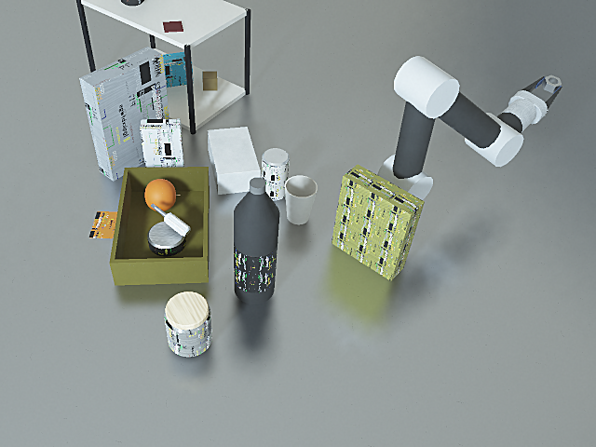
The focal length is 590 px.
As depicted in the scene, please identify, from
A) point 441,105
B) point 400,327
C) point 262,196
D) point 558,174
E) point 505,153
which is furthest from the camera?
point 558,174

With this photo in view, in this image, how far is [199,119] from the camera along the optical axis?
1678mm

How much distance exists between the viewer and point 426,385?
1.161m

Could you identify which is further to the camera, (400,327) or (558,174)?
(558,174)

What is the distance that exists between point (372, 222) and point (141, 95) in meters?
0.636

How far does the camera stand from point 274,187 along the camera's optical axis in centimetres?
145.2

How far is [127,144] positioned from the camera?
1466mm

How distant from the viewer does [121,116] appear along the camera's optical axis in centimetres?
140.3

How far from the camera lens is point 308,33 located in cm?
209.2

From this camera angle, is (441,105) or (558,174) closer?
(441,105)

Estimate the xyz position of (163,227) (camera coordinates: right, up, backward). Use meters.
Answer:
(-0.307, -0.009, -1.347)

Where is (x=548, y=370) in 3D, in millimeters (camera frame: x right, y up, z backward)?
(510, -298, -1205)

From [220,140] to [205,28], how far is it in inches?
11.46

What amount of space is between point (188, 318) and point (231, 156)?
52.1cm

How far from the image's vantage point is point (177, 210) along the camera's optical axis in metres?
1.436

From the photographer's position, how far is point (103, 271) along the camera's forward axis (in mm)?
1296

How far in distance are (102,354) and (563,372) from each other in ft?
3.032
